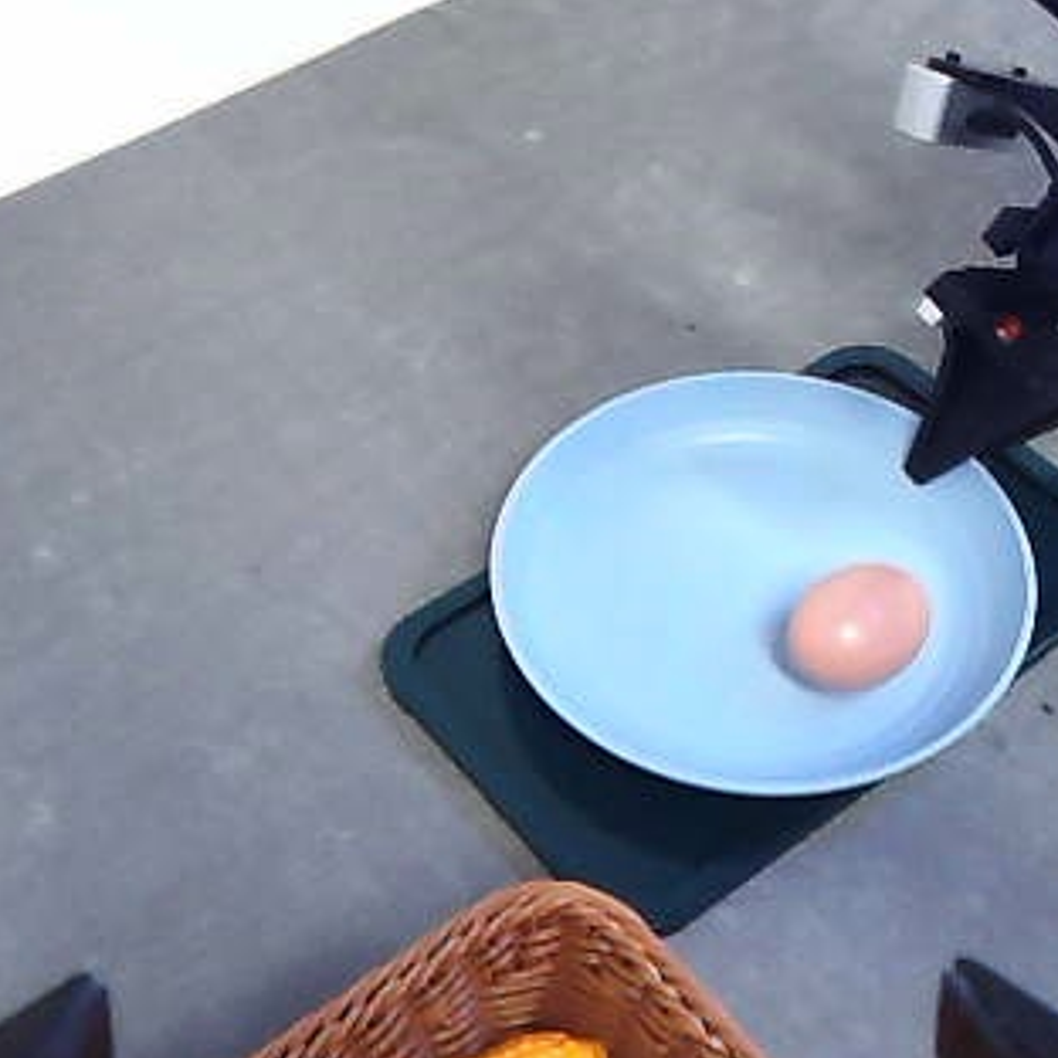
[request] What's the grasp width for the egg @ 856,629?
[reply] 5.1 cm
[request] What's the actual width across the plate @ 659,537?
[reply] 20.4 cm
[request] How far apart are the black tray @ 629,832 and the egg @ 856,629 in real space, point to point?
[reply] 11.4 cm
